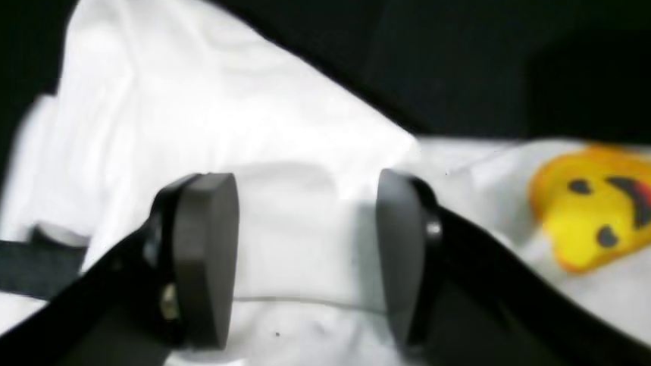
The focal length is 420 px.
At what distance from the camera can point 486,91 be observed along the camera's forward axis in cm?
14.1

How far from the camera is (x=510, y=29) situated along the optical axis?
0.14 m

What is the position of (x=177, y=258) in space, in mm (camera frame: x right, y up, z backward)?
(-28, -14, -76)

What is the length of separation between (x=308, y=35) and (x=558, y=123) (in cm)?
9.3

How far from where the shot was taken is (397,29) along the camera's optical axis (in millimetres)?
153

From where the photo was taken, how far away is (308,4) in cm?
16.7

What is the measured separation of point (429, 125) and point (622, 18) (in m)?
0.06

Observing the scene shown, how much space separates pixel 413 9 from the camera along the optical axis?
0.15 meters

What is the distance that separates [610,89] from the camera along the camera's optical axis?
12.9 centimetres

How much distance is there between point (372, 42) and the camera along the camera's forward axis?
0.15 m

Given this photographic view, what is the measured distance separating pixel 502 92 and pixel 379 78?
0.04 meters

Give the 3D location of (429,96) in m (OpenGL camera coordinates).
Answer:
(0.035, 0.029, -0.146)

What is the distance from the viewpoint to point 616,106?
0.13 m

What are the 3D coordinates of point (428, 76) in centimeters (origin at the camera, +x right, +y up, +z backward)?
(3.5, 3.6, -14.7)

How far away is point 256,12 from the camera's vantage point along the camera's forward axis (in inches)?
6.88

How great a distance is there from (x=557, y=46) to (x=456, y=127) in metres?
0.04
